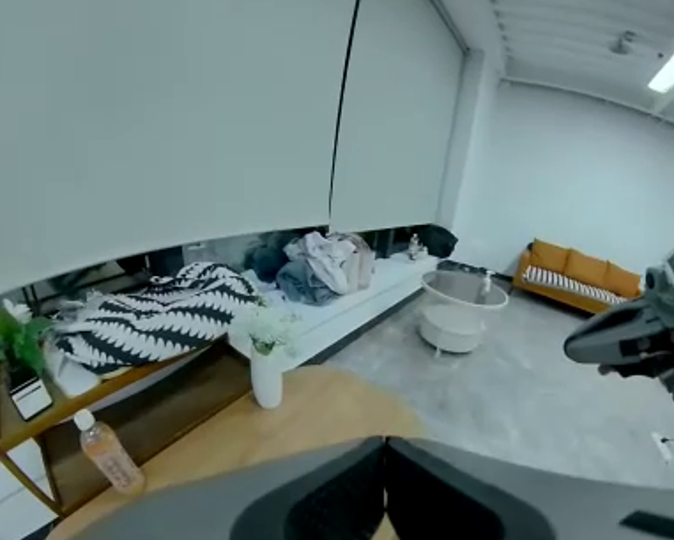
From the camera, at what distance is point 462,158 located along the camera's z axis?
2.51m

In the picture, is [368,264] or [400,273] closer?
[368,264]

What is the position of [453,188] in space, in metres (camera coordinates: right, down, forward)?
(1.190, -0.884, 2.617)

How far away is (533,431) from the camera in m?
0.98

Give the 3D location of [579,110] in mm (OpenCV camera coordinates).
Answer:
(2850, -2130, 2312)

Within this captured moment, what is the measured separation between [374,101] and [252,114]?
2.766 feet

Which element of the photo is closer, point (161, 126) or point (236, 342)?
point (161, 126)

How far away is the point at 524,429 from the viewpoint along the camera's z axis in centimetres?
100.0

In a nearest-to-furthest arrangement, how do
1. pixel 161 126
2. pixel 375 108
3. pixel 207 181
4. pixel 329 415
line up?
pixel 329 415
pixel 161 126
pixel 207 181
pixel 375 108

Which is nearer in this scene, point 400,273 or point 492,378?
point 492,378

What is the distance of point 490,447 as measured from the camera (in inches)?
36.47

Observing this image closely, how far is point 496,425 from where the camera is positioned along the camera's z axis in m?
1.04

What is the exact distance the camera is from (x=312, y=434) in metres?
0.56

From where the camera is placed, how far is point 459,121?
2.45 meters

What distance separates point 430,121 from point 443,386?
83.24 inches

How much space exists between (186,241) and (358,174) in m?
1.04

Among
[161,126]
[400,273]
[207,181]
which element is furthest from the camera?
[400,273]

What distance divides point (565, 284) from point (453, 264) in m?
1.38

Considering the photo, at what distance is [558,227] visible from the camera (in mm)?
2715

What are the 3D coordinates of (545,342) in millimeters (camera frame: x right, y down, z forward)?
(1769, 584, 1804)

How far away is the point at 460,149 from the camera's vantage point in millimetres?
2504

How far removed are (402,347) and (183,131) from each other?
1615 millimetres

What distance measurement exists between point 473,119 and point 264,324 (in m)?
2.90
